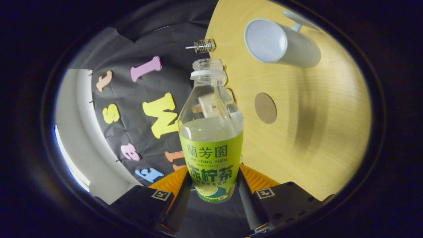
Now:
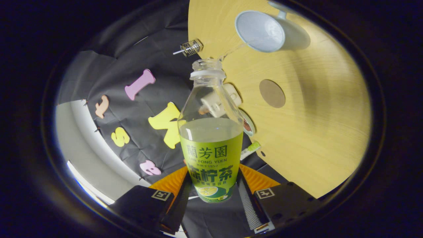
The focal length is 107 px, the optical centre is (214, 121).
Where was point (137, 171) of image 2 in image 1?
[117, 152]
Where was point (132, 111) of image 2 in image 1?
[130, 92]
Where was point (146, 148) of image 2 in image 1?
[132, 131]
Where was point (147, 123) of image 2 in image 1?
[141, 107]
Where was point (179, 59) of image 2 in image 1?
[189, 55]
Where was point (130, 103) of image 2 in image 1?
[131, 84]
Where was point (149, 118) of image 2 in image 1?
[144, 103]
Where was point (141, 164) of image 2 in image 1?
[122, 146]
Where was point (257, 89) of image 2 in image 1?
[252, 100]
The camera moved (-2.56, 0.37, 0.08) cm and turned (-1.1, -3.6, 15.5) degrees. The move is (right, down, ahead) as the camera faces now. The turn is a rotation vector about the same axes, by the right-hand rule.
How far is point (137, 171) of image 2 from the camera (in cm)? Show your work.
In image 1: (117, 152)
Lens distortion: too large to triangulate
Estimated depth ≈ 85.5 cm
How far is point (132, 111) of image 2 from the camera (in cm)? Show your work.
In image 1: (130, 92)
Lens distortion: too large to triangulate
Estimated depth ≈ 69.3 cm
